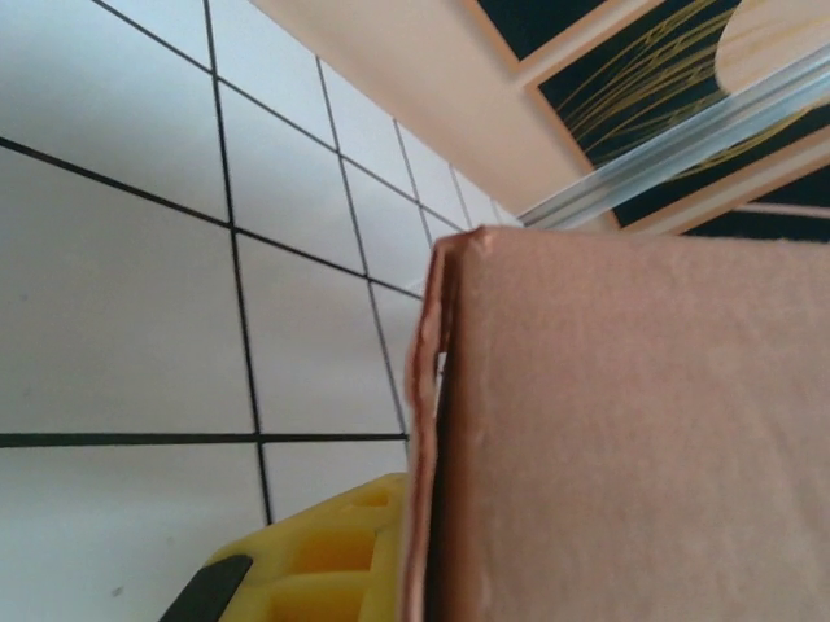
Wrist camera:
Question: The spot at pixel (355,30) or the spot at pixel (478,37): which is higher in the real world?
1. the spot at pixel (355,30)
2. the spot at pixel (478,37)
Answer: 2. the spot at pixel (478,37)

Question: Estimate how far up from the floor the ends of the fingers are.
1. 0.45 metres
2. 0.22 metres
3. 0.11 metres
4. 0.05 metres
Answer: 3. 0.11 metres

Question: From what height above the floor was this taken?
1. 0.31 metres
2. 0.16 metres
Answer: 2. 0.16 metres

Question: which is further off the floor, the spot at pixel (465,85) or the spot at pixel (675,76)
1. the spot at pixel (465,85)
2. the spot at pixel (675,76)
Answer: 2. the spot at pixel (675,76)

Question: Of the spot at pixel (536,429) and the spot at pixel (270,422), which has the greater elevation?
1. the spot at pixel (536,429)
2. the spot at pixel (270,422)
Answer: 1. the spot at pixel (536,429)

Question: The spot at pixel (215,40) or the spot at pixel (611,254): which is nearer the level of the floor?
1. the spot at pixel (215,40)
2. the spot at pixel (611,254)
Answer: 1. the spot at pixel (215,40)

